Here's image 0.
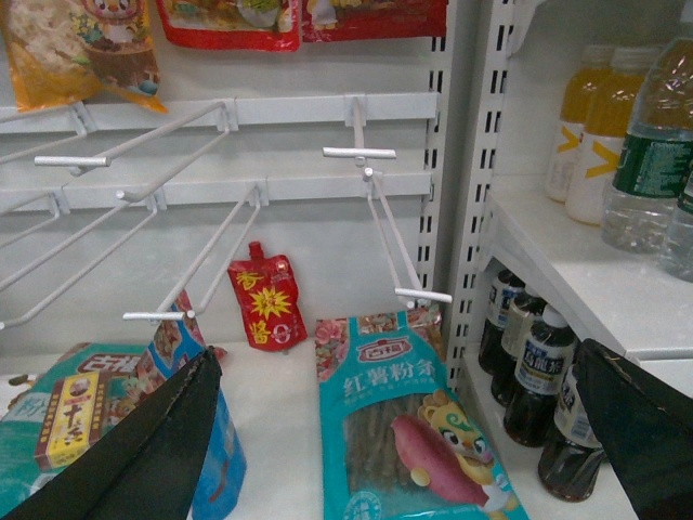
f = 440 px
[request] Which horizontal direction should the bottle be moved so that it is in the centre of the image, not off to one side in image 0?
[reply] left
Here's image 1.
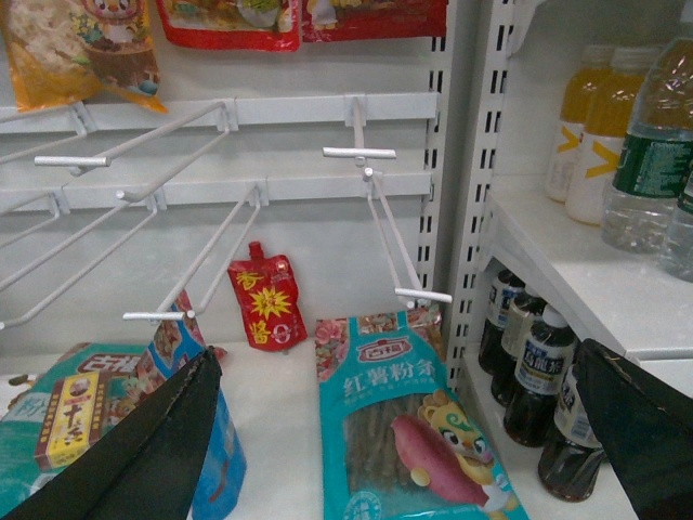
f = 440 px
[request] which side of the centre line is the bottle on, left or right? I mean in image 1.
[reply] right
